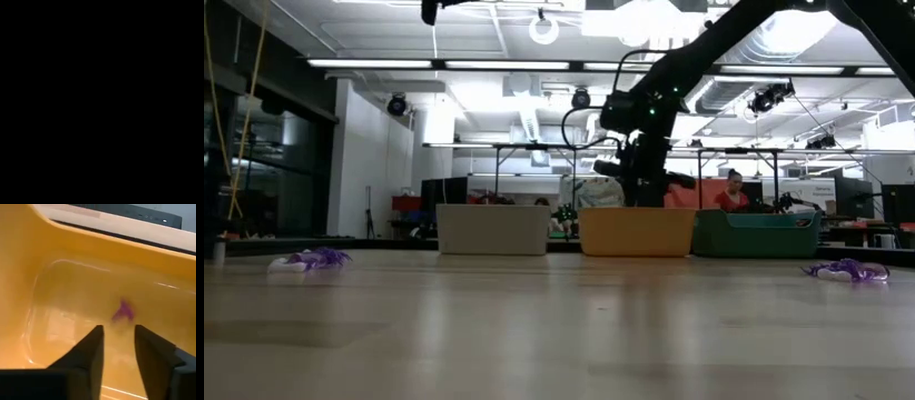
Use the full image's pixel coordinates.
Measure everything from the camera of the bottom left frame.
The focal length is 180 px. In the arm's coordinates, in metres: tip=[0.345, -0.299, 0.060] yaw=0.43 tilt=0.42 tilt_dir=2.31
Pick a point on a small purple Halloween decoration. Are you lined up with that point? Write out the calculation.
Small purple Halloween decoration: pixel (122, 310)
Where the gripper would land: (124, 323)
Error right in the picture ≈ -0.002 m
Error up in the picture ≈ 0.013 m
Picture right, in the arm's axes = (cos(yaw), sin(yaw)) = (cos(0.43), sin(0.43)) = (0.909, 0.417)
Picture up, in the arm's axes = (-sin(yaw), cos(yaw)) = (-0.417, 0.909)
Move = error right × picture right + error up × picture up = -0.002 × (0.909, 0.417) + 0.013 × (-0.417, 0.909) = (-0.007, 0.011) m
Target = tip + move = (0.345, -0.299) + (-0.007, 0.011) = (0.338, -0.288) m
Length of the move = √((-0.007)² + 0.011²) = 0.013 m
Lined up (within 0.02 m)? 0.013 < 0.02, so yes
